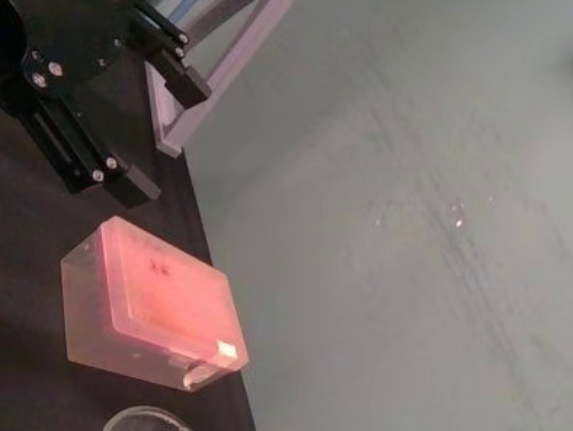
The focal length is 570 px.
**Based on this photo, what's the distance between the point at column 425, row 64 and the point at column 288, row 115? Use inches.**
Somewhere around 10.9 in.

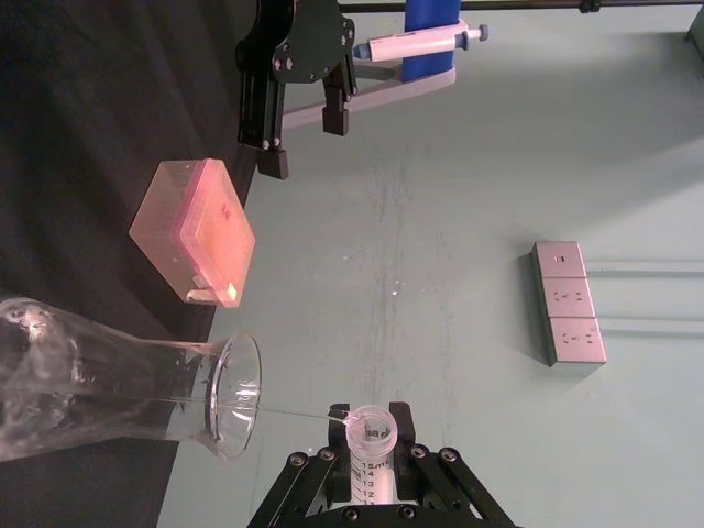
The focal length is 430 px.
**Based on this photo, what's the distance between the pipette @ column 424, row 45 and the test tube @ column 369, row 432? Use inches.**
Somewhere around 19.4 in.

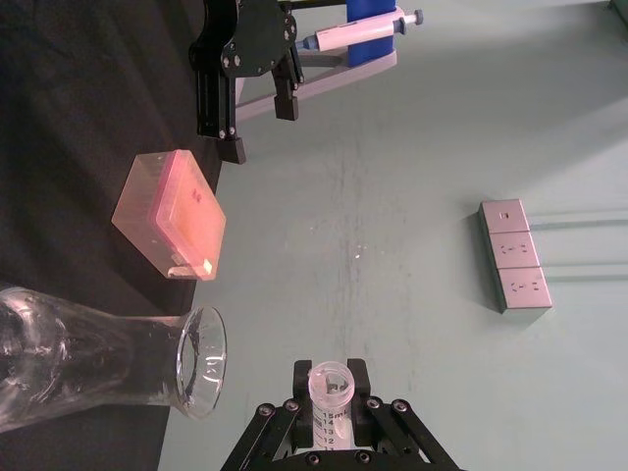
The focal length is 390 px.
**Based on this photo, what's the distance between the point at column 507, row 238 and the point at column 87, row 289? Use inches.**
Somewhere around 31.3 in.

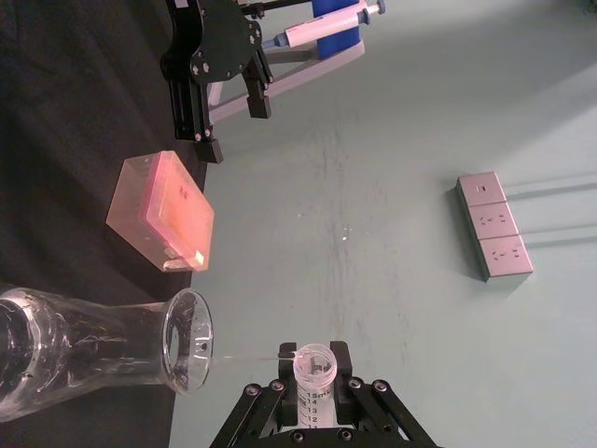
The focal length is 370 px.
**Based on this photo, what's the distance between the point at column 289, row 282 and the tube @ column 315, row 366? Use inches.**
Somewhere around 28.2 in.

